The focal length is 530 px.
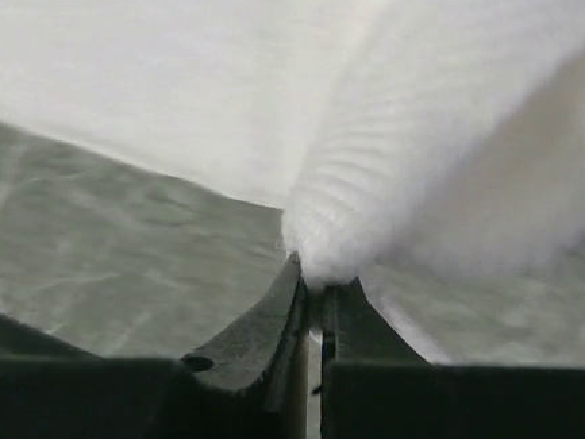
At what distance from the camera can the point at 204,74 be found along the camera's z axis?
0.258 m

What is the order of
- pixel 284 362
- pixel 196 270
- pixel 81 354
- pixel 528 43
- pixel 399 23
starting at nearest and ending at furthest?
pixel 284 362 → pixel 528 43 → pixel 399 23 → pixel 196 270 → pixel 81 354

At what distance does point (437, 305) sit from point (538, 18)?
0.172m

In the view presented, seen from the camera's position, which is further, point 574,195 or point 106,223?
point 106,223

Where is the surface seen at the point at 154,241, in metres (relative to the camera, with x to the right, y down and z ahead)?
(-0.087, 0.013, 0.347)

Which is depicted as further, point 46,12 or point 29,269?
point 29,269

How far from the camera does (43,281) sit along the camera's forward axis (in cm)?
41.8

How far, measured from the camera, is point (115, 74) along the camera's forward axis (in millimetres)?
276

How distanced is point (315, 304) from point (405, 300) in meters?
0.210

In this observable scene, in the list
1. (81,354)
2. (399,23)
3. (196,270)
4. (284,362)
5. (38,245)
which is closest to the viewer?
(284,362)

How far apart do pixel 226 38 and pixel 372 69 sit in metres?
0.070

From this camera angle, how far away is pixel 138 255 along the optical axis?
361 mm

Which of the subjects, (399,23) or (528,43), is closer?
(528,43)

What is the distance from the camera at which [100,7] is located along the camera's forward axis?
25.5 cm

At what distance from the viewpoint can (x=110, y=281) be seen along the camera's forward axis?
15.33 inches

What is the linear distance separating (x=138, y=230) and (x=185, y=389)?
1.049 feet

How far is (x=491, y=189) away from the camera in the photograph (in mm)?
222

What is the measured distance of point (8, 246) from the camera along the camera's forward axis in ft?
1.320

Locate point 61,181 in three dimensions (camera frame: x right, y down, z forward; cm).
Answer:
(-14.2, -2.4, 34.0)

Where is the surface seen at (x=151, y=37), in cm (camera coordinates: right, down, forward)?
(-6.6, -8.7, 25.5)

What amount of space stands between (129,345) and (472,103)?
1.113 feet

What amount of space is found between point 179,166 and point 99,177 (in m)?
0.059

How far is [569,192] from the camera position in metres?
0.223
